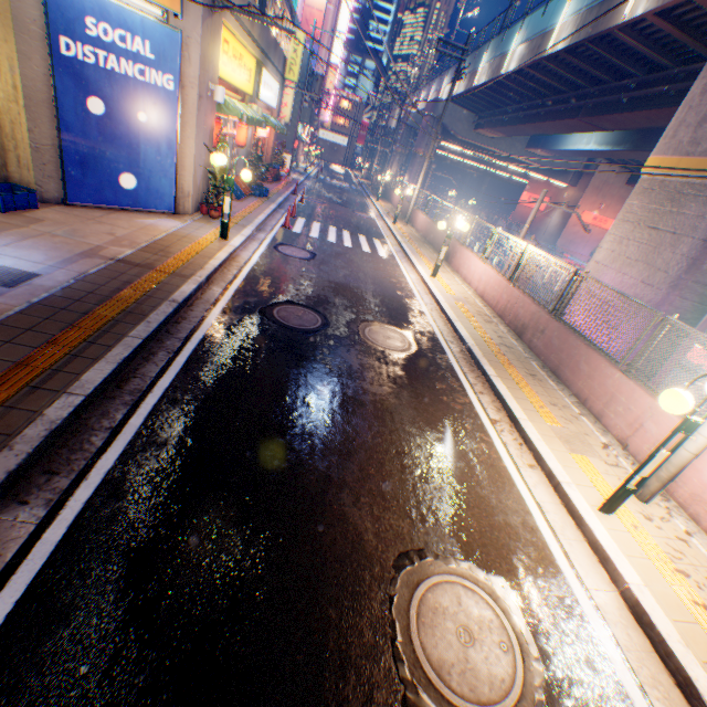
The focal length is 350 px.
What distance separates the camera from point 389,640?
297cm

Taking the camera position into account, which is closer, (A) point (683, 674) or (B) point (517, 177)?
(A) point (683, 674)

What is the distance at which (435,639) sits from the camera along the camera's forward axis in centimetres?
308

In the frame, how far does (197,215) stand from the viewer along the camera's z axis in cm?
1155

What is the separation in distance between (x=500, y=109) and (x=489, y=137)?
258 inches

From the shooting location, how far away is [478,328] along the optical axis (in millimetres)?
9797

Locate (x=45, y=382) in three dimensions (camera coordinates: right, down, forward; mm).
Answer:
(-3481, 331, 4000)

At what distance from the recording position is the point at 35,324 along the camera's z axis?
480 centimetres

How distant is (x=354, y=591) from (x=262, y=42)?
19.8 meters

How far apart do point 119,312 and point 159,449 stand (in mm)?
2844

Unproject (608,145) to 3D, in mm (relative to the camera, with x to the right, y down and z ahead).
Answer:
(16905, -13825, 23469)

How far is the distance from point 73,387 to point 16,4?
27.7ft

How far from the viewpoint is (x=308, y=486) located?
4051 mm

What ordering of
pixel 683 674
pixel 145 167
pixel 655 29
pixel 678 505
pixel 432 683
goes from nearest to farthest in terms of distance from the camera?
pixel 432 683 → pixel 683 674 → pixel 678 505 → pixel 145 167 → pixel 655 29

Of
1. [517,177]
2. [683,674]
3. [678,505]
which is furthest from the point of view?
[517,177]

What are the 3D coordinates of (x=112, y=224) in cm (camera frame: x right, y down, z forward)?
(-598, -319, 876)

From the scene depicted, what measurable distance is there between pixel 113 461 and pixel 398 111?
38830mm

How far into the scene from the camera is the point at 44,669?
2.29 meters

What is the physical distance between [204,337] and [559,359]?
768 centimetres

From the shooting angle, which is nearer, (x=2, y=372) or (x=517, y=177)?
(x=2, y=372)

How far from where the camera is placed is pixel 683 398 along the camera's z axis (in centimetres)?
372

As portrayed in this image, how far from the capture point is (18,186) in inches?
320
